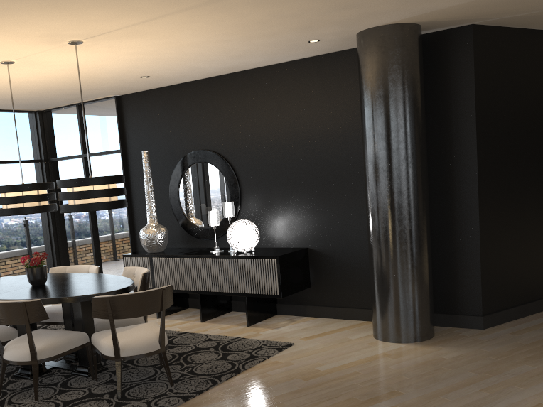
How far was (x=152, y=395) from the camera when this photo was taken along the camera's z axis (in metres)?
4.56

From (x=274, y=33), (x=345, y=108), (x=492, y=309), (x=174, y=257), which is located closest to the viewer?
(x=274, y=33)

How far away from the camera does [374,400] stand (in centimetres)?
423

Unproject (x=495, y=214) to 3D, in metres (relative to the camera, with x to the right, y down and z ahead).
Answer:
(2.06, 0.11, 5.93)

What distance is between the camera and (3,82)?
643cm

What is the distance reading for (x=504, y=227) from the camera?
6020 millimetres

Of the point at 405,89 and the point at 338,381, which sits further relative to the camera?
the point at 405,89

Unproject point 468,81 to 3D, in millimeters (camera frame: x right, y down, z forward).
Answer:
(1734, -1072, 5776)

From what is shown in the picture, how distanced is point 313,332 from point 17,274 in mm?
4582

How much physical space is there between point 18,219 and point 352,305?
4870 millimetres

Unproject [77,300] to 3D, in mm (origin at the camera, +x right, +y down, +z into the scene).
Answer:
(-1511, 757, 4780)

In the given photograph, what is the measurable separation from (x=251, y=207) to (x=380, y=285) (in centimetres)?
204

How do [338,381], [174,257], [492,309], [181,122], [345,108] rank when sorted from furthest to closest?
1. [181,122]
2. [174,257]
3. [345,108]
4. [492,309]
5. [338,381]

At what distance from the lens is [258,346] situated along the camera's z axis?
18.8ft

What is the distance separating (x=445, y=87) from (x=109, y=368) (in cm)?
392

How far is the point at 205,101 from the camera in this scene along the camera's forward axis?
24.1ft

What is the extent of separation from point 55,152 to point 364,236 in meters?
4.81

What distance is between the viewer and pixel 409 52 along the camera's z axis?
5456mm

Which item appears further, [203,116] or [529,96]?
[203,116]

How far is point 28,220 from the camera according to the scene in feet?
28.5

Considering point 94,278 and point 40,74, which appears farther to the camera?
point 40,74

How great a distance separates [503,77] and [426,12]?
1292mm

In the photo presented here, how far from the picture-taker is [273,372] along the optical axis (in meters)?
4.97
